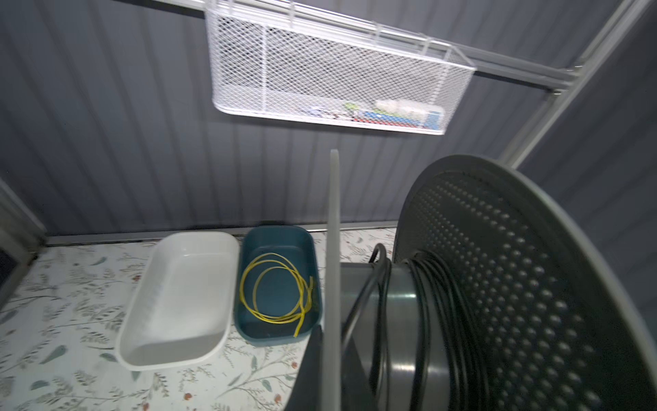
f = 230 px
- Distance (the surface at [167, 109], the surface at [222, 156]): 120 mm
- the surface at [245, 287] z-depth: 507 mm
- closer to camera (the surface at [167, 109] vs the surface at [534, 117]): the surface at [167, 109]
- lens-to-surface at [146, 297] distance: 426 mm
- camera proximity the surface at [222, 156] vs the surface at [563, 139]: the surface at [222, 156]
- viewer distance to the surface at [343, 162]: 584 mm
